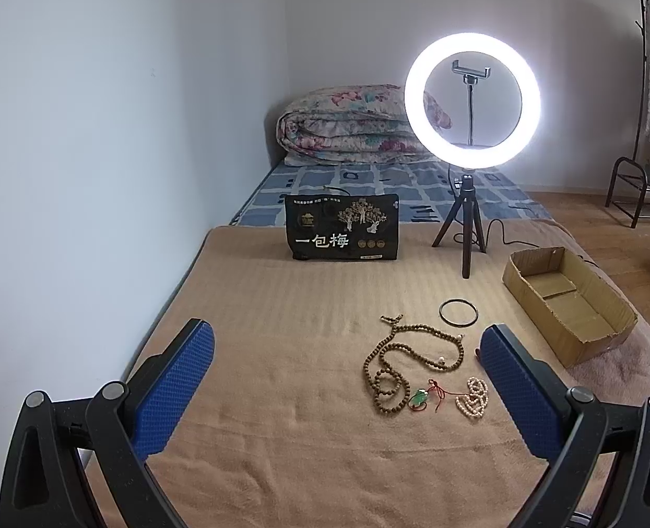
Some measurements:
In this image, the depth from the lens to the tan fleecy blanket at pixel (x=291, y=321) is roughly 0.55 metres.
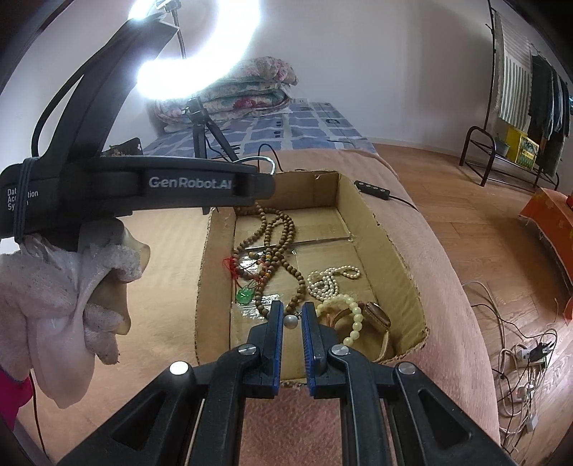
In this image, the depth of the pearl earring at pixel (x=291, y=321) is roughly 0.13 metres.
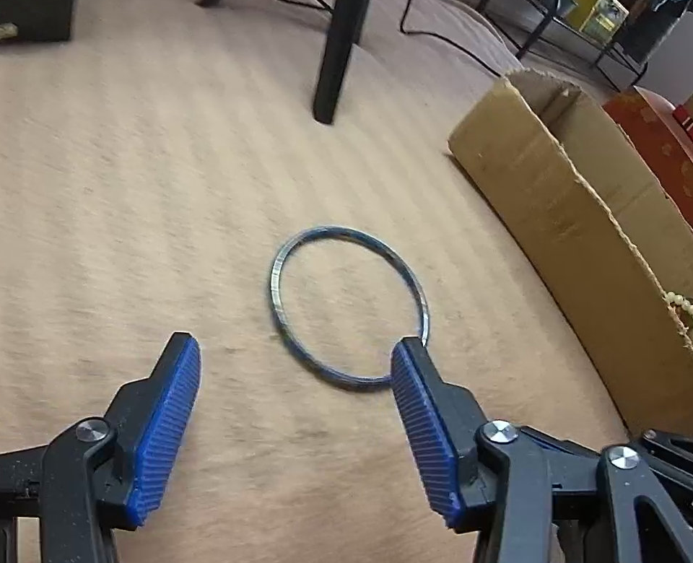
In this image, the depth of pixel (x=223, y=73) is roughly 0.22 metres.
